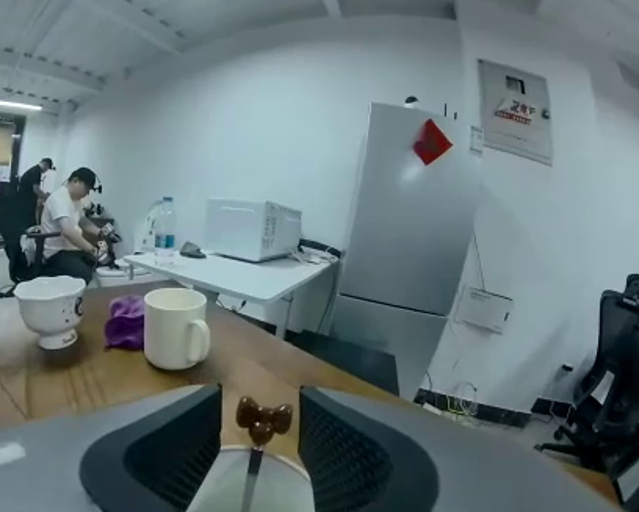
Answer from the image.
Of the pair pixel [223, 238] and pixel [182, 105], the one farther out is pixel [182, 105].
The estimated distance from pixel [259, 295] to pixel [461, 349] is 129.6 centimeters.
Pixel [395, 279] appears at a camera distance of 101.3 centimeters.
